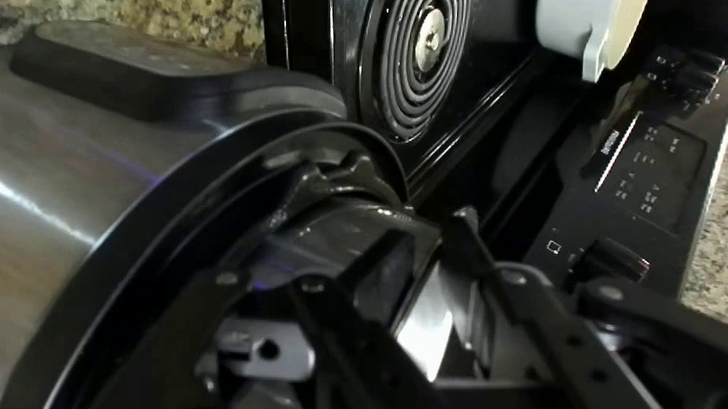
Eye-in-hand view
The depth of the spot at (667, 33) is 107.1cm.
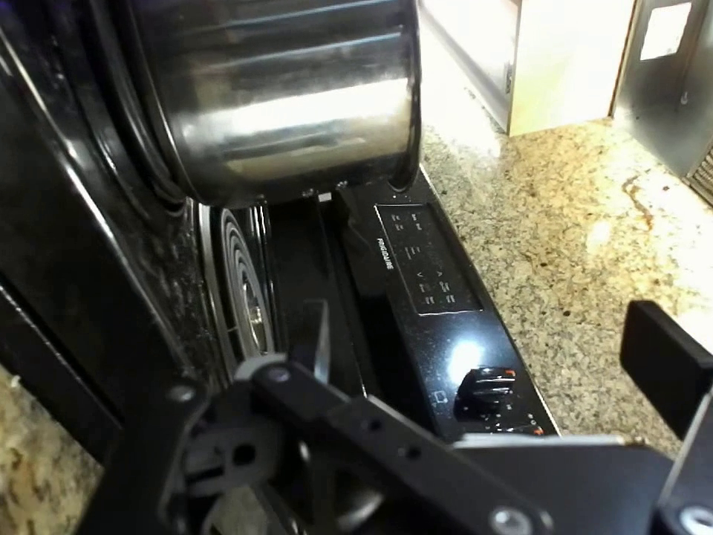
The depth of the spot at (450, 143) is 112.3cm.
